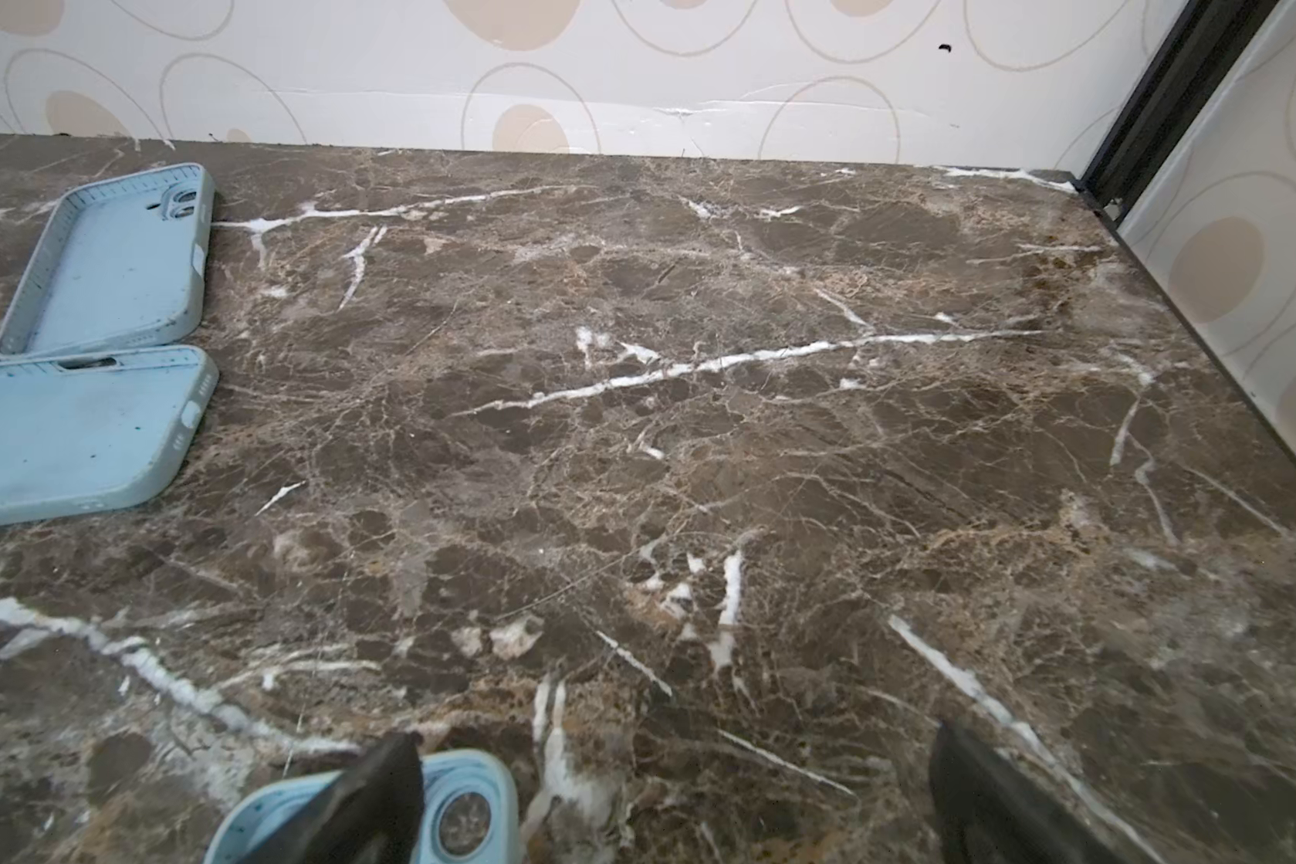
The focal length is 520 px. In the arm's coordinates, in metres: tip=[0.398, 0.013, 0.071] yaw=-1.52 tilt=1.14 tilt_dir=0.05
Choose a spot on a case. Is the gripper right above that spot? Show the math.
Case: pixel (67, 435)
Where the gripper would land: (670, 803)
Error right in the image ~ -0.242 m
Error up in the image ~ 0.118 m
Image right, in the arm's axes = (cos(yaw), sin(yaw)) = (cos(-1.52), sin(-1.52)) = (0.051, -0.999)
Image up, in the arm's axes = (-sin(yaw), cos(yaw)) = (0.999, 0.051)
Move = error right * image right + error up * image up = -0.242 * (0.051, -0.999) + 0.118 * (0.999, 0.051) = (0.106, 0.248) m
New position = tip + move = (0.398, 0.013) + (0.106, 0.248) = (0.504, 0.261) m
Length of the move = sqrt(0.106**2 + 0.248**2) = 0.270 m
Lined up (within 0.02 m)? 0.270 >= 0.02, so no
